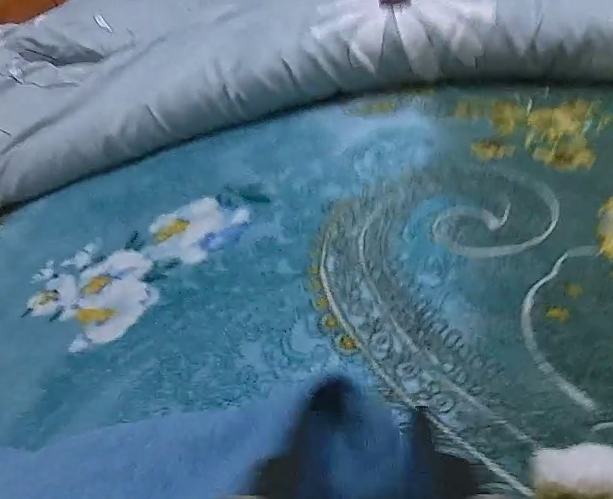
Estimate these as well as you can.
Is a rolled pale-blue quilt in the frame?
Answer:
yes
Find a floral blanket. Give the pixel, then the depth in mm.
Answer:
<437, 254>, 239 millimeters
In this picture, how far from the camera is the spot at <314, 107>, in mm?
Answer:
439
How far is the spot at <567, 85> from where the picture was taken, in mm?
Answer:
351
